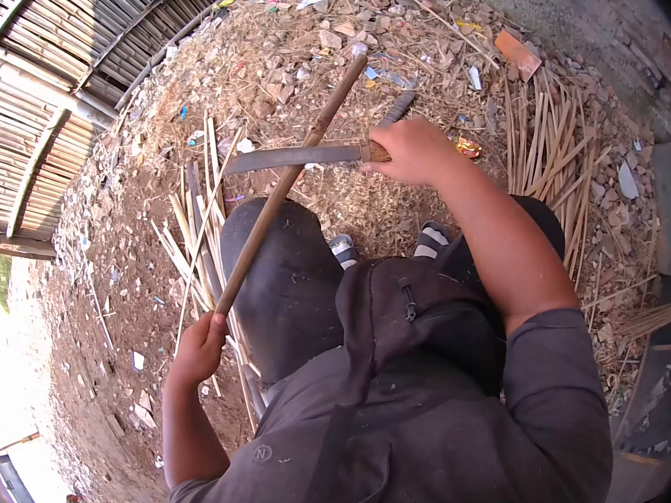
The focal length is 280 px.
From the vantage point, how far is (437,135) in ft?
1.06

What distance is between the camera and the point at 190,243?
84.9 centimetres

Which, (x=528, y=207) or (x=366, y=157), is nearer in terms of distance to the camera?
(x=528, y=207)

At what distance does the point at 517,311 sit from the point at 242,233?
1.298ft

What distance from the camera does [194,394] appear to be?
1.047 feet

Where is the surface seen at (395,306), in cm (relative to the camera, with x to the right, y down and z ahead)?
(6.4, 5.8, 28.3)

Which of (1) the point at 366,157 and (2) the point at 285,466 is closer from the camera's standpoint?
(2) the point at 285,466

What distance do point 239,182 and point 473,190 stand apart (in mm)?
781

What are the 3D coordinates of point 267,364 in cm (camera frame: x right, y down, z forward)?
(-11.0, 18.9, 41.9)

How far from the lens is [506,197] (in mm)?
280

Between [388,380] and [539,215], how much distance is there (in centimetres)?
30.5

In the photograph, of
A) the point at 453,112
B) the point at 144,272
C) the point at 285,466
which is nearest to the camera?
the point at 285,466

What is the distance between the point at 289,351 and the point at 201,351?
138 millimetres

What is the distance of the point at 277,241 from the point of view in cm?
39.9

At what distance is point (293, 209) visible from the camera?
1.414ft

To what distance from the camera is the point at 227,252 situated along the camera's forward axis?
1.358ft

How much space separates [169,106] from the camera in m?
0.98

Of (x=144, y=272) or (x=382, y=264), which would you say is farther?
(x=144, y=272)

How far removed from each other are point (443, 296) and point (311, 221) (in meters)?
0.25

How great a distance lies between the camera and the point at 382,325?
0.26 meters

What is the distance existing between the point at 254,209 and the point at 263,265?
0.297 feet

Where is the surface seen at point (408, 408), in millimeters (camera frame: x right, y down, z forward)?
(77, 160, 241)

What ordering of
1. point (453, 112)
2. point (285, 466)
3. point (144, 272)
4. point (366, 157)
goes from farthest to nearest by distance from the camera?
1. point (144, 272)
2. point (453, 112)
3. point (366, 157)
4. point (285, 466)
